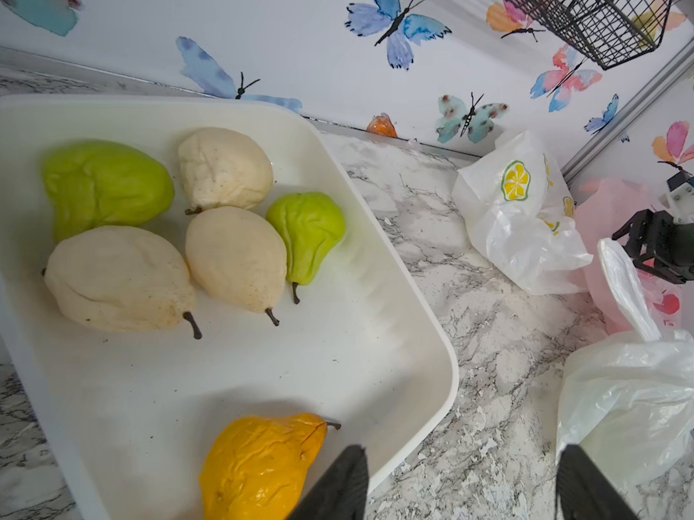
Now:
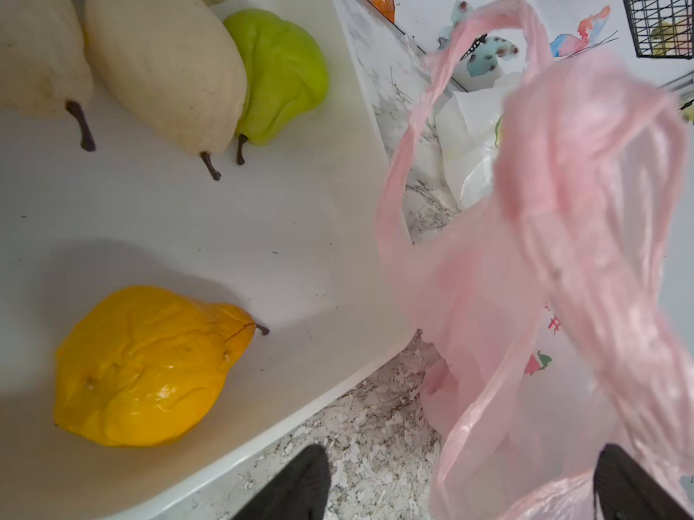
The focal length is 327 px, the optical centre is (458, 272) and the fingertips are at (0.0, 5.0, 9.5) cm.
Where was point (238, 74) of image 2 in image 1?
[277, 249]
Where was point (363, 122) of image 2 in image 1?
[376, 239]
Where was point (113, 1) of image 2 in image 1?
[198, 242]
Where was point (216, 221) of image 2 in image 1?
[286, 352]
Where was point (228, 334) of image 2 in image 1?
[303, 437]
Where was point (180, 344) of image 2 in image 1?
[265, 455]
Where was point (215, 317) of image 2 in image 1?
[291, 428]
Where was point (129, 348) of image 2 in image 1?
[235, 466]
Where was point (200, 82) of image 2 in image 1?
[253, 266]
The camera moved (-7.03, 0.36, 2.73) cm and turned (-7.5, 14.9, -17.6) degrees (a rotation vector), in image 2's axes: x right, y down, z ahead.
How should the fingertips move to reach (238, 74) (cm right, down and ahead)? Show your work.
Match in image 1: (277, 249)
Lens distortion: small
With the camera's turn undone = (277, 249) rotated by (7.5, -14.9, 17.6) degrees = (164, 113)
Disparity in x = 164 - 238 = -74 px
Pixels from centre = 164 - 458 = -294 px
Depth = (focal length × move right - pixels from centre × move ahead) / disparity = (327 × (-7.03) - (-294) × 2.73) / (-74) = (-2298.81 - (-802.62)) / (-74) = -1496.19 / (-74) = 20.2 cm
Right of the camera ≈ -13.6 cm
Down from the camera ≈ -11.4 cm
From the fingertips = (right, down, depth) - fingertips = (-13.6, -11.4, 20.2) - (0.0, 5.0, 9.5) = (-13.6, -16.4, 10.7) cm
If I closed now, would that point be between the fingertips? no
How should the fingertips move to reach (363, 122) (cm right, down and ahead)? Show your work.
Match in image 1: (376, 239)
Lens distortion: small
With the camera's turn undone = (376, 239) rotated by (7.5, -14.9, 17.6) degrees = (298, 149)
Disparity in x = 298 - 363 = -65 px
Pixels from centre = 298 - 458 = -160 px
Depth = (focal length × move right - pixels from centre × move ahead) / disparity = (327 × (-7.03) - (-160) × 2.73) / (-65) = (-2298.81 - (-436.8)) / (-65) = -1862.01 / (-65) = 28.6 cm
Right of the camera ≈ -8.3 cm
Down from the camera ≈ -12.3 cm
From the fingertips = (right, down, depth) - fingertips = (-8.3, -12.3, 28.6) - (0.0, 5.0, 9.5) = (-8.3, -17.3, 19.1) cm
If I closed now, would that point be between the fingertips? no
